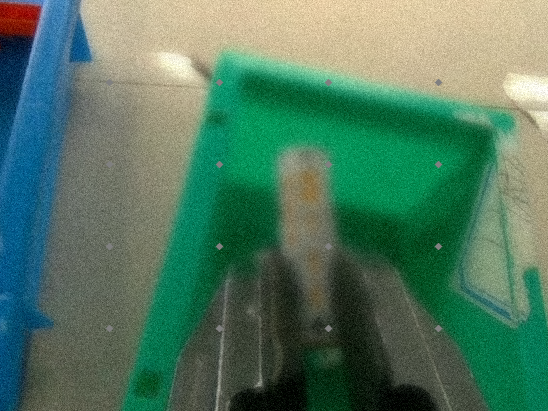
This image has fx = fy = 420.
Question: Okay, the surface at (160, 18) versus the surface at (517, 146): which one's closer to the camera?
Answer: The surface at (517, 146) is closer.

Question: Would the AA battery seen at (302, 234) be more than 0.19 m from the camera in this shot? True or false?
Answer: false

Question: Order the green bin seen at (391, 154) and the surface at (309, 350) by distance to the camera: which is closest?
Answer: the surface at (309, 350)

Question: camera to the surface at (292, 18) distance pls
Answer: Its depth is about 0.308 m.

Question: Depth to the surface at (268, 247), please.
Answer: It's 0.091 m away.

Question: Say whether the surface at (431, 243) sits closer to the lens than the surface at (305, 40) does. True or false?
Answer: true

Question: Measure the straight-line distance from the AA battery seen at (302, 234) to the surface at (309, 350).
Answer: About 0.025 m.

